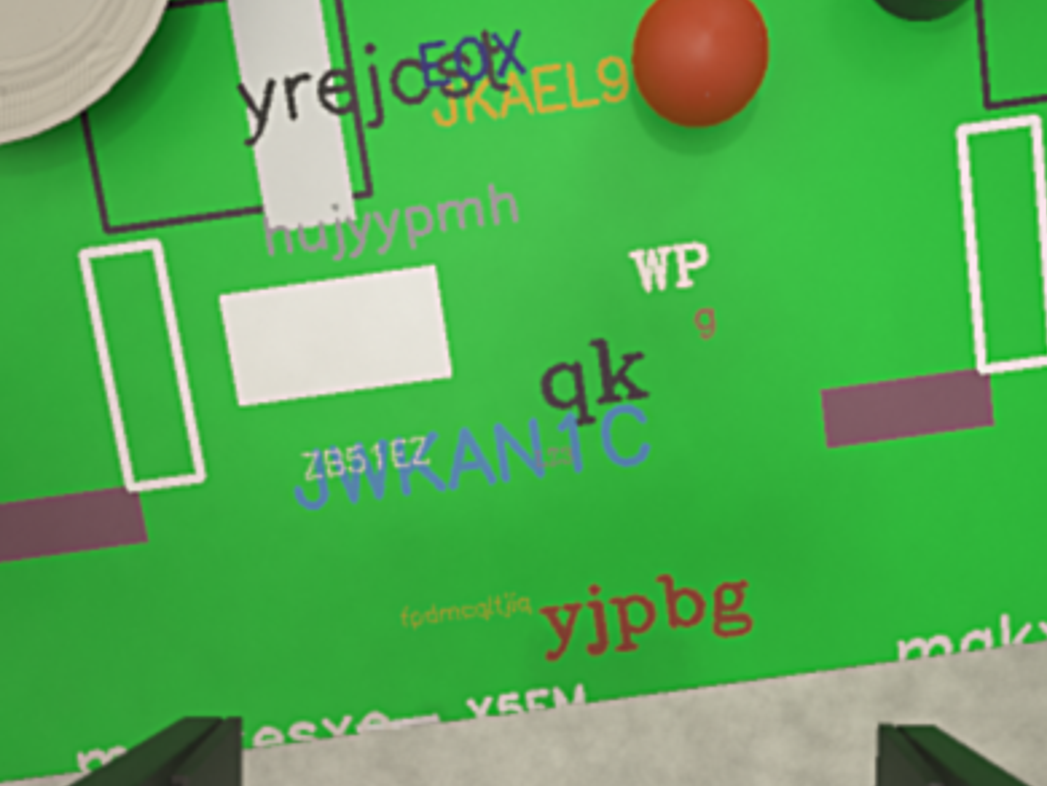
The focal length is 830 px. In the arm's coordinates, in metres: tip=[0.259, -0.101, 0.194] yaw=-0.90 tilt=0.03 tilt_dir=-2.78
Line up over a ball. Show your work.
Ball: at (699, 52)
Going straight down, the gripper lands at: (572, 474)
Offset right in the image ≈ 0.036 m
Offset up in the image ≈ 0.132 m
Image right, in the arm's axes = (cos(yaw), sin(yaw)) = (cos(-0.90), sin(-0.90)) = (0.622, -0.783)
Image up, in the arm's axes = (-sin(yaw), cos(yaw)) = (0.783, 0.622)
Move = offset right * image right + offset up * image up = 0.036 * (0.622, -0.783) + 0.132 * (0.783, 0.622) = (0.126, 0.054) m
Target = tip + move = (0.259, -0.101) + (0.126, 0.054) = (0.385, -0.047) m
Length of the move = sqrt(0.126^2 + 0.054^2) = 0.137 m
Lined up before moving (within 0.02 m)? 0.137 >= 0.02, so no
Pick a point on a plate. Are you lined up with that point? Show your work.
Plate: at (22, 9)
Going straight down, the gripper lands at: (572, 474)
Offset right in the image ≈ -0.183 m
Offset up in the image ≈ 0.154 m
Image right, in the arm's axes = (cos(yaw), sin(yaw)) = (cos(-0.90), sin(-0.90)) = (0.622, -0.783)
Image up, in the arm's axes = (-sin(yaw), cos(yaw)) = (0.783, 0.622)
Move = offset right * image right + offset up * image up = -0.183 * (0.622, -0.783) + 0.154 * (0.783, 0.622) = (0.007, 0.239) m
Target = tip + move = (0.259, -0.101) + (0.007, 0.239) = (0.266, 0.138) m
Length of the move = sqrt(0.007^2 + 0.239^2) = 0.239 m
Lined up (within 0.02 m)? 0.239 >= 0.02, so no
